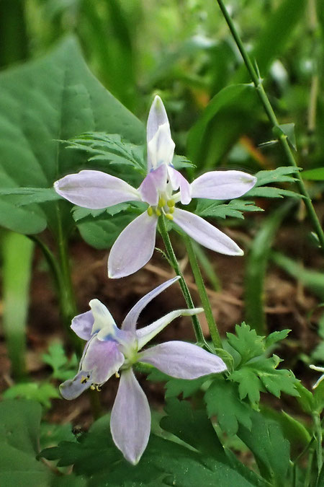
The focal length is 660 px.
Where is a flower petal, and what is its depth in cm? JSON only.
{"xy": [130, 418], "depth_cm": 8.1}
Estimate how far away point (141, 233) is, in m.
0.08
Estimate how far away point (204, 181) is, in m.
0.09
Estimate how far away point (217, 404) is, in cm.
8.1
